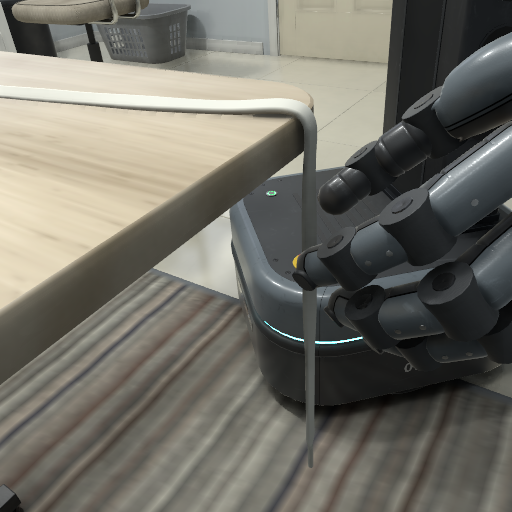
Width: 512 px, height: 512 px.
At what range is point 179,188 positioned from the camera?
137 millimetres

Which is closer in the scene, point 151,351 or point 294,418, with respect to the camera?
point 294,418

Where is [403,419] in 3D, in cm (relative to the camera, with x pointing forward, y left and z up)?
(78.2, -23.6, -26.1)

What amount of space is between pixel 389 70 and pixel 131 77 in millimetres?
673

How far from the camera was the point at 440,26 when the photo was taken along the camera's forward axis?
64.4 cm

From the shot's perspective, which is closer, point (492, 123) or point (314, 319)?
point (492, 123)

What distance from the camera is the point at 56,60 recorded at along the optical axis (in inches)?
11.12

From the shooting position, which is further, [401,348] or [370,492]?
[370,492]

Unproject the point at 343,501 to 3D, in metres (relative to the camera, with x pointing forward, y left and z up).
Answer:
(0.681, -0.122, -0.341)

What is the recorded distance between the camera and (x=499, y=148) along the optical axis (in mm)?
138

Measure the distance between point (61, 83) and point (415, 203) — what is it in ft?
0.605

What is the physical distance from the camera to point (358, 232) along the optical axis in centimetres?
15.6

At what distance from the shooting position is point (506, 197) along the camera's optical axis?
14.1 cm

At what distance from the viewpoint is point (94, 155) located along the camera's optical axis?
0.161 m

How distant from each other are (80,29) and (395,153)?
3.809 m

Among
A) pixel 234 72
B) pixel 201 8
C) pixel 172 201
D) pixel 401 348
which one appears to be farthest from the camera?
pixel 201 8

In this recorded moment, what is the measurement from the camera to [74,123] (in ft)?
0.620

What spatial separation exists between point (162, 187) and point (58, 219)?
2.9 cm

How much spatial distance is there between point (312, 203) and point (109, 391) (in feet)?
2.538

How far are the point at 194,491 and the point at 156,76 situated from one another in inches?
25.04

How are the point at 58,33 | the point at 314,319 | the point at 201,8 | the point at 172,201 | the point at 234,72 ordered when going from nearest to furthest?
the point at 172,201, the point at 314,319, the point at 234,72, the point at 201,8, the point at 58,33

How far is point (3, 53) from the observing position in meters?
0.309

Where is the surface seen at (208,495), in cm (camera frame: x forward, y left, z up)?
(70.1, 6.8, -34.3)
